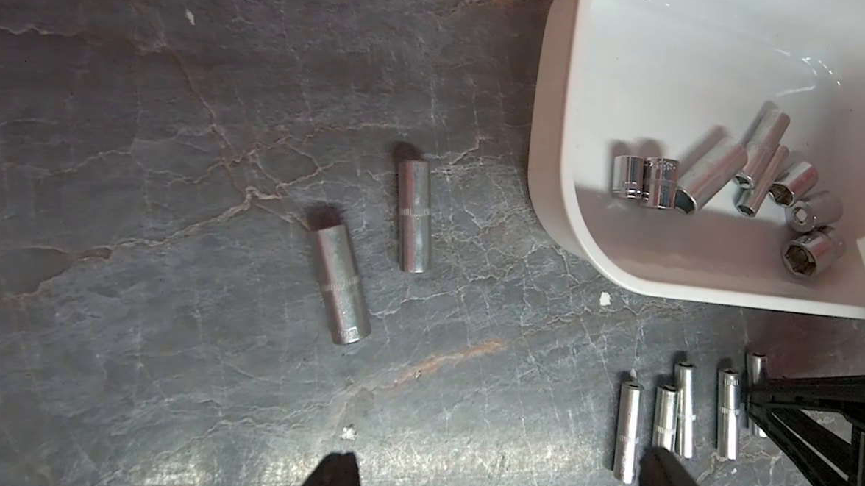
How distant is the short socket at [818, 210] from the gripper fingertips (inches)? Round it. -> 12 in
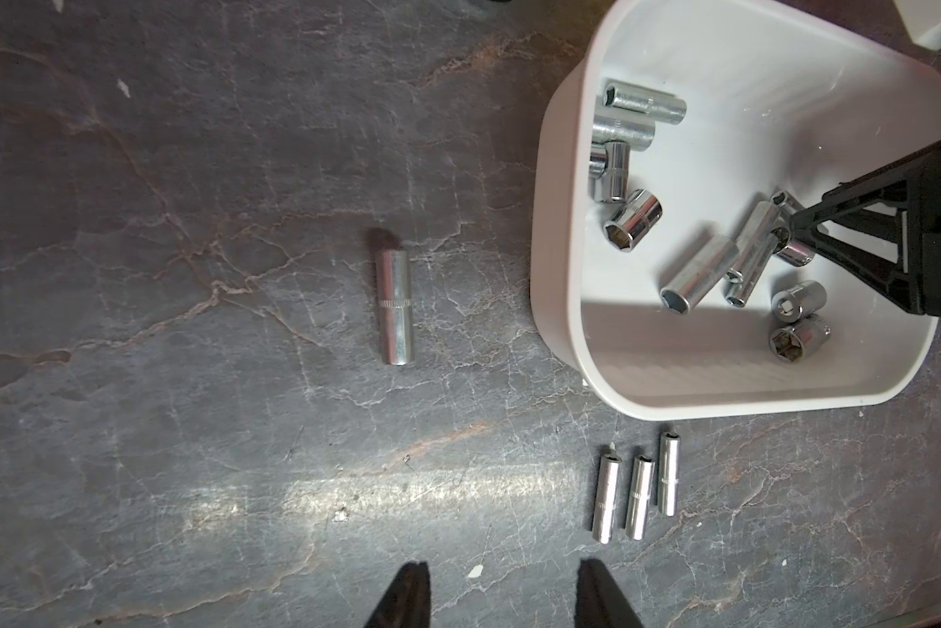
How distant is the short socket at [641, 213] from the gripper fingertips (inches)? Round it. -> 7 in
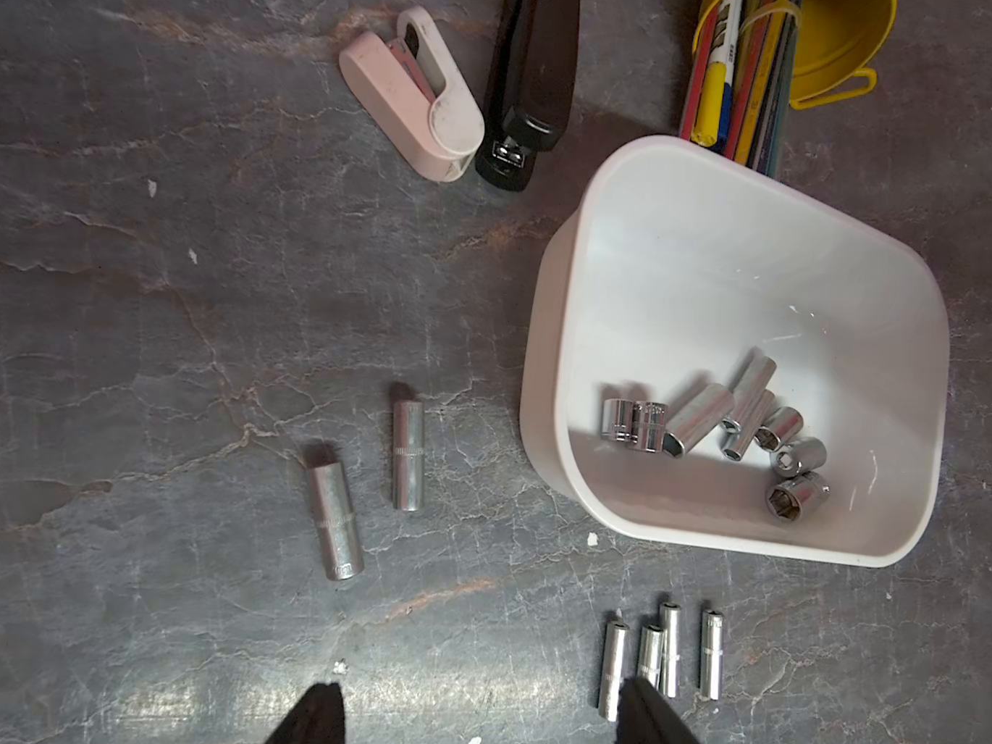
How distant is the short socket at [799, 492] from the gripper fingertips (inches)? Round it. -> 11 in
